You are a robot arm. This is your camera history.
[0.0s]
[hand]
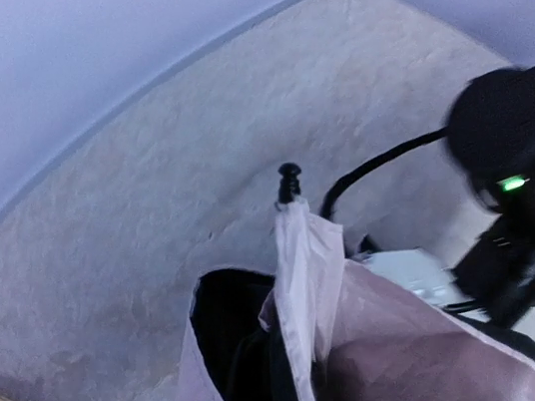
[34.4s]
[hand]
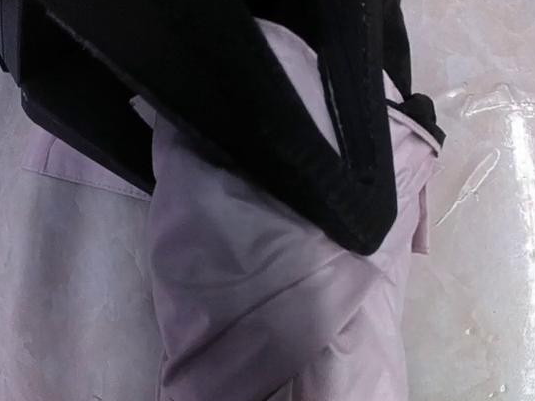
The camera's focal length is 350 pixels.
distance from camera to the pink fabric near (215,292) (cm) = 6.0
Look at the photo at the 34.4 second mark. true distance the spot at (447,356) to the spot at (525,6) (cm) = 14.2
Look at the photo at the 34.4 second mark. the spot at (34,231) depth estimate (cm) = 16.6
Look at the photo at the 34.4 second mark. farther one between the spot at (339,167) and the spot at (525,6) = spot at (525,6)
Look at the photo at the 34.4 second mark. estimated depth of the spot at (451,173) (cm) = 10.3
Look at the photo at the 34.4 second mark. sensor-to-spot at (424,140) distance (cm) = 7.8
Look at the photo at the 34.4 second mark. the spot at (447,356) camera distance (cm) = 9.0
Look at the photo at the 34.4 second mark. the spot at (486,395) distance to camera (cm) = 8.1
